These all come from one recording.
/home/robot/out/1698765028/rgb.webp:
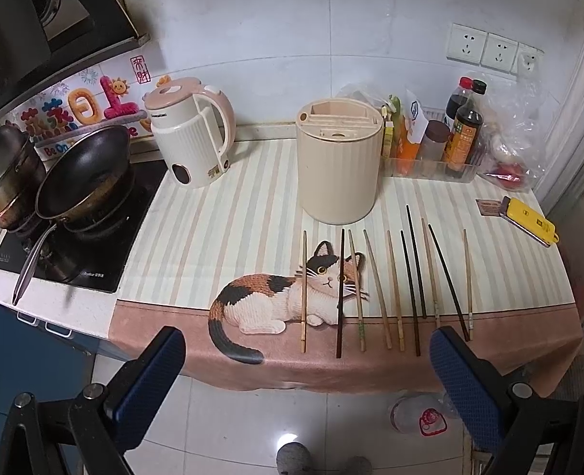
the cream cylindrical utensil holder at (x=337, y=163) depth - 0.454 m
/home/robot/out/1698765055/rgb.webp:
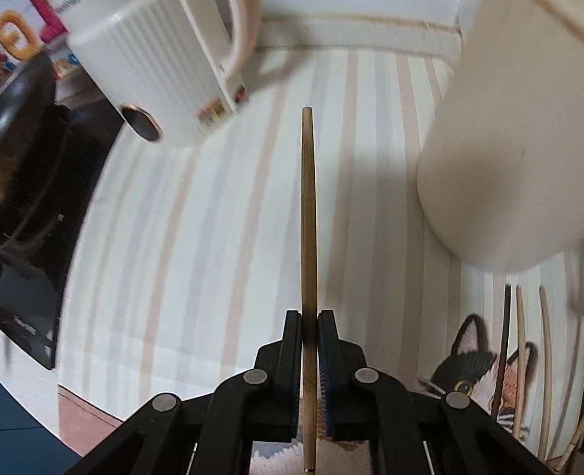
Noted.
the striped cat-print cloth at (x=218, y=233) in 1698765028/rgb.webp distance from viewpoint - 0.601 m
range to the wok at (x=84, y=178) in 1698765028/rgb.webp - 0.663 m
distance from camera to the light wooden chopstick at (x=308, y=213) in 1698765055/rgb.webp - 0.142 m
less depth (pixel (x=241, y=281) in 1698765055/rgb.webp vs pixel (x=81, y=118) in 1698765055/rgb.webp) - Pixel (x=241, y=281) in 1698765055/rgb.webp
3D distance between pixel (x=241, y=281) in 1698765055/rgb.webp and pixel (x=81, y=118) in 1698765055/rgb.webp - 0.413 m
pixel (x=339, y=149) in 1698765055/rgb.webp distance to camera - 0.275 m
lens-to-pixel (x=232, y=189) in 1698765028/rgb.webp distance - 0.667 m
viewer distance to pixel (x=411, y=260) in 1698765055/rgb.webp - 0.230 m
